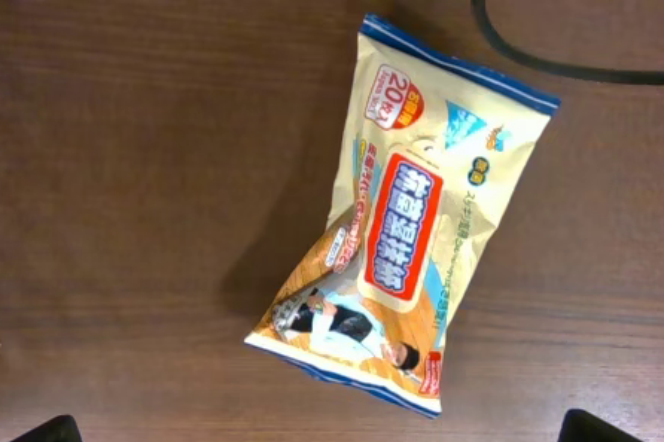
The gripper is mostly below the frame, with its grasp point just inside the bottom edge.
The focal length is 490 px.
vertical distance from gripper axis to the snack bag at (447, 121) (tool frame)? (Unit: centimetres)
2.2 centimetres up relative to the gripper axis.
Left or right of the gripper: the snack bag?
Right, judging by the image.
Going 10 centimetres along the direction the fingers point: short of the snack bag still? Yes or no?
Yes.
